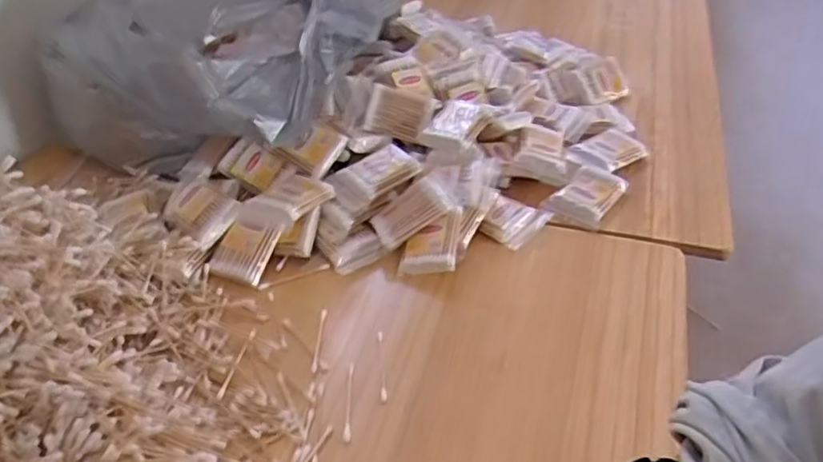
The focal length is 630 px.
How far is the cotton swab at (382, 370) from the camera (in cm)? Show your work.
Edges: (381, 331), (384, 403)
True size ≈ 6.0 cm
Size in the image = sqrt((384 - 381)^2 + (403 - 331)^2) = 72 px
Depth = focal length * true size / size in the image = 630 * 6.0 / 72 = 52.5 cm
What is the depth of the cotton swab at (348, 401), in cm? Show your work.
Edges: (350, 363), (346, 443)
True size ≈ 6.3 cm
Size in the image = sqrt((350 - 346)^2 + (443 - 363)^2) = 80 px
Depth = focal length * true size / size in the image = 630 * 6.3 / 80 = 49.6 cm
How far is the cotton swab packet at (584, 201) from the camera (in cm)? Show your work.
Edges: (602, 170), (565, 220)
True size ≈ 6.7 cm
Size in the image = sqrt((602 - 565)^2 + (220 - 170)^2) = 62 px
Depth = focal length * true size / size in the image = 630 * 6.7 / 62 = 68.1 cm
